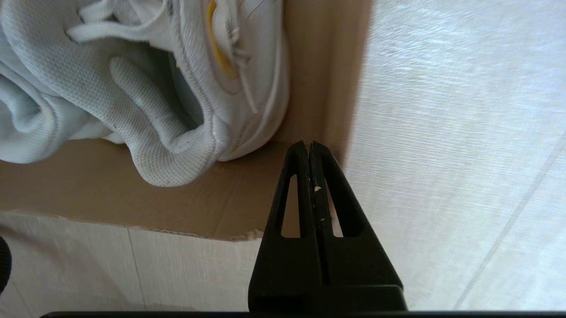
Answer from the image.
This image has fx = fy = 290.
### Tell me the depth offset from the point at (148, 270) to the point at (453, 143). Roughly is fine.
-16 cm

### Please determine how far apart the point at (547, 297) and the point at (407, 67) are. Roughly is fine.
32 cm

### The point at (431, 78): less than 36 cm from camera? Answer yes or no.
Yes

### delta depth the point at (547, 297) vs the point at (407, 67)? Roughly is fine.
11 cm

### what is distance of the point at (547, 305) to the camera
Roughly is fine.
32 cm

